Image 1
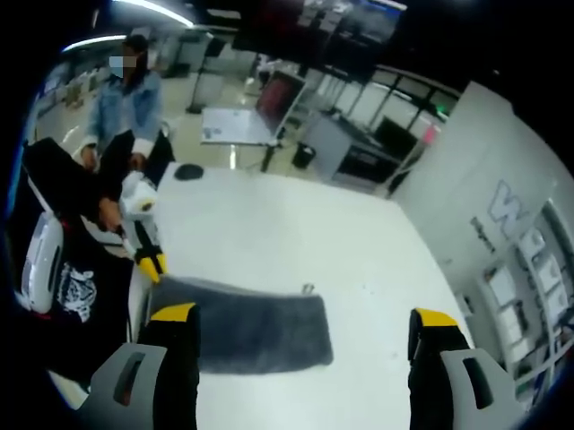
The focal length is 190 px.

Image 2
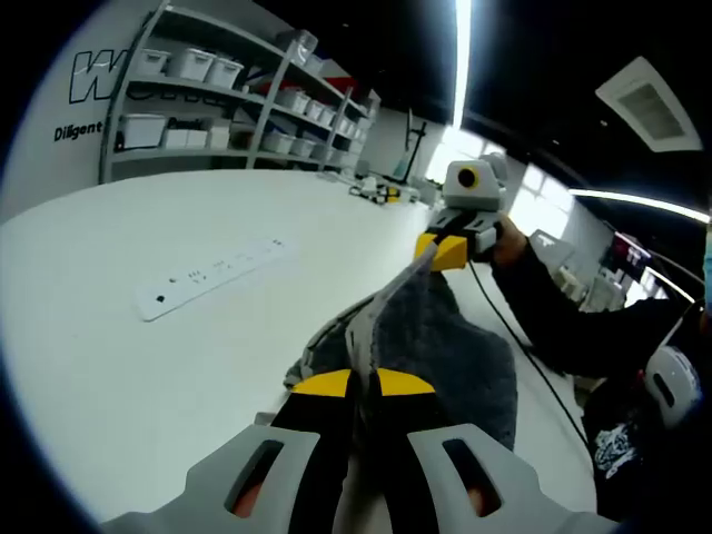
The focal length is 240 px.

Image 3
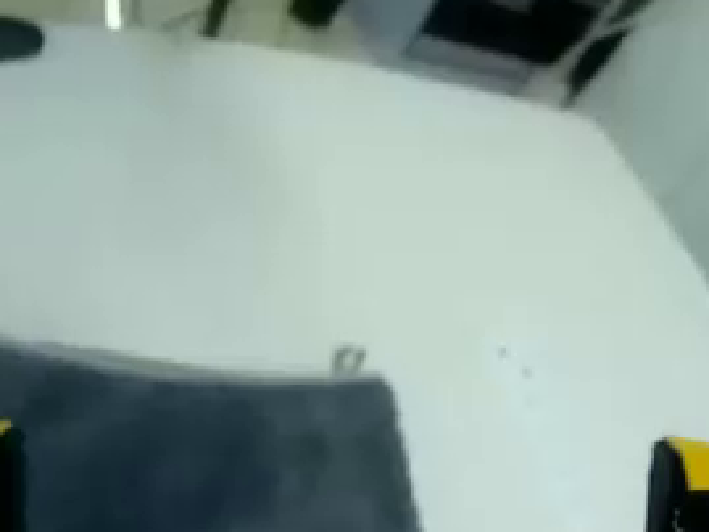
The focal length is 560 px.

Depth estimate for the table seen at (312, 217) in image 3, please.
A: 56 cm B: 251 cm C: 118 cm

A: 56 cm

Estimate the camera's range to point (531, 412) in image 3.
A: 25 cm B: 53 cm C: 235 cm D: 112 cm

B: 53 cm

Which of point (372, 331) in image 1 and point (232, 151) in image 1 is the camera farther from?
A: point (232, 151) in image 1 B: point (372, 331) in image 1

A: point (232, 151) in image 1

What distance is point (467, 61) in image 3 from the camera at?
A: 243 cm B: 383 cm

A: 243 cm

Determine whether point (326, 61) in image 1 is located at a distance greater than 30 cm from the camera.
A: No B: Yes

B: Yes

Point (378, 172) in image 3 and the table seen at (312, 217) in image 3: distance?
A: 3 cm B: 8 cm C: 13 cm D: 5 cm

C: 13 cm

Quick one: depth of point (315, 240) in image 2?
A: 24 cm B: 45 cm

B: 45 cm

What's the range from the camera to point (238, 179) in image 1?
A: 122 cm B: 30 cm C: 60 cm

C: 60 cm

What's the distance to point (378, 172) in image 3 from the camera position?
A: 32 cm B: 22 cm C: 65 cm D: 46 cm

C: 65 cm

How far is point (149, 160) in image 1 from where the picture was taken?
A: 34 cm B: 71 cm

B: 71 cm

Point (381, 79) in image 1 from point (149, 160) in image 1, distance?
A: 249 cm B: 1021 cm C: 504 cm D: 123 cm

C: 504 cm

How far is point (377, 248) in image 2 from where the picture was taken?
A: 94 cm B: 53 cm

B: 53 cm

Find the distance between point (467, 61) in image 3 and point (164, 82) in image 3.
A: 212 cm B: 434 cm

A: 212 cm

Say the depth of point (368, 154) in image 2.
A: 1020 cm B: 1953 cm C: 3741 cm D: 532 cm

D: 532 cm

